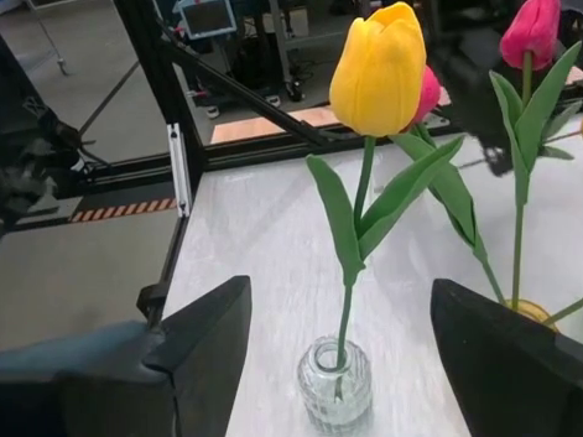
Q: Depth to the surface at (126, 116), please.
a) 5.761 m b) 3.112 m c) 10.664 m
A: b)
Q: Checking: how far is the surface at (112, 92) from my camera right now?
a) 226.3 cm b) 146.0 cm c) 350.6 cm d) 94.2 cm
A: c)
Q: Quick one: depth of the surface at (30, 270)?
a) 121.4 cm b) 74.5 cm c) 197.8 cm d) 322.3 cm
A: c)
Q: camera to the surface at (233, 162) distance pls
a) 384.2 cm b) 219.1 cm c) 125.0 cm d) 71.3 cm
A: d)
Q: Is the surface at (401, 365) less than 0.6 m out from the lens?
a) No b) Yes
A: b)
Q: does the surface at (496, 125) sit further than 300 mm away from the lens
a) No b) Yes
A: b)
